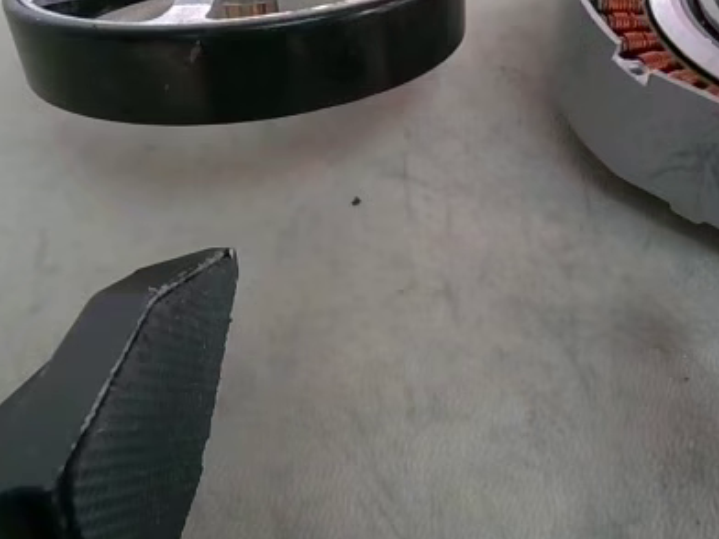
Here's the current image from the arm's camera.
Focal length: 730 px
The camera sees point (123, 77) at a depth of 10.9 cm.
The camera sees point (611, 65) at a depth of 11.8 cm.
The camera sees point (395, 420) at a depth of 10.7 cm.
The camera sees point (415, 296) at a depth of 12.0 cm.
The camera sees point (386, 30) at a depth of 11.0 cm.
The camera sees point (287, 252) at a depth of 12.6 cm.
